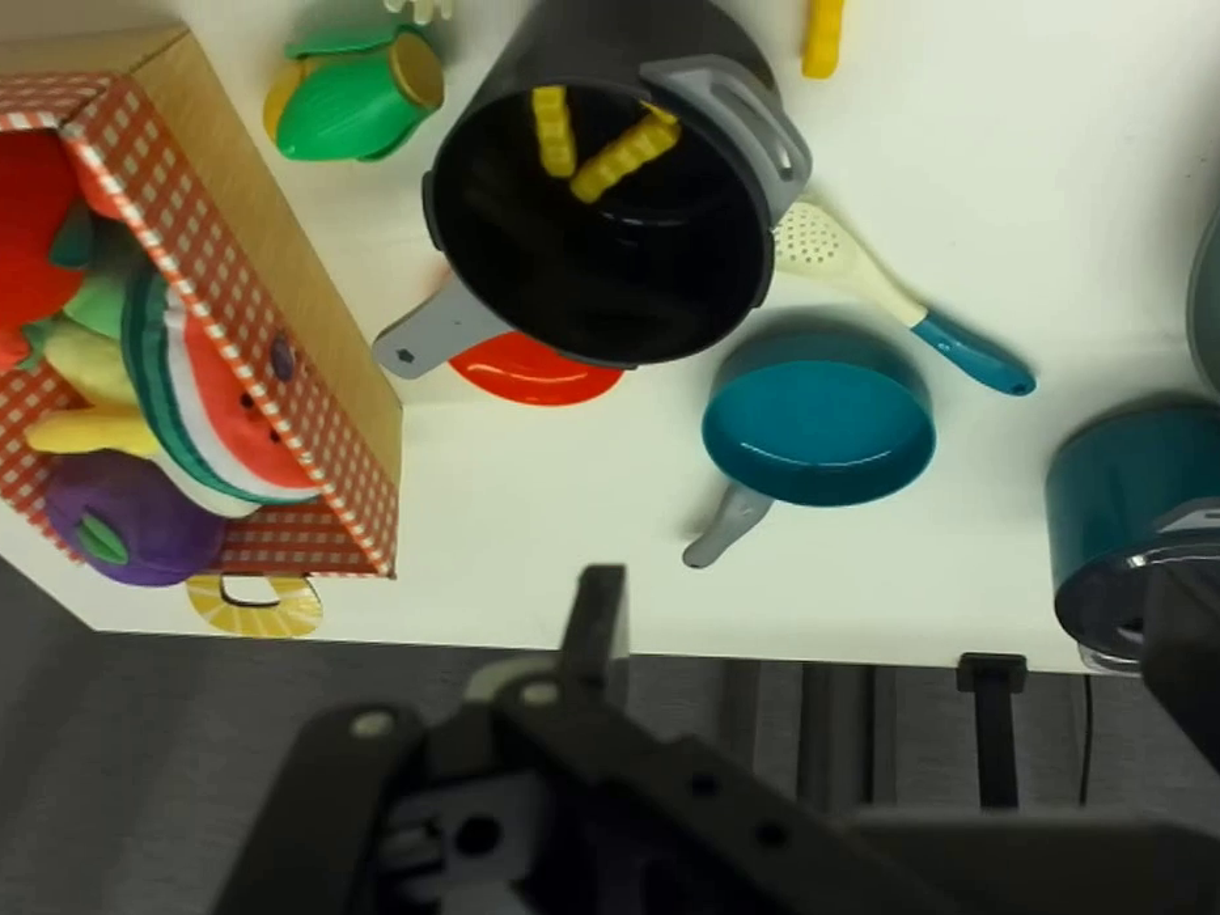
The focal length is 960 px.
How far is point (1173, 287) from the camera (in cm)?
41.8
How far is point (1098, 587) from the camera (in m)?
0.457
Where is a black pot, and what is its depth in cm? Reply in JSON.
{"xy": [625, 276], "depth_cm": 38.8}
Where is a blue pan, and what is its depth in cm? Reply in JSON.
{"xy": [817, 414], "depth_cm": 50.4}
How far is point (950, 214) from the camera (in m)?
0.400
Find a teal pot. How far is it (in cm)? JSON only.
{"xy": [1166, 479], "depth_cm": 44.4}
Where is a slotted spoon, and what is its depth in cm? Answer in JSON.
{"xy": [817, 250], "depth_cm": 41.1}
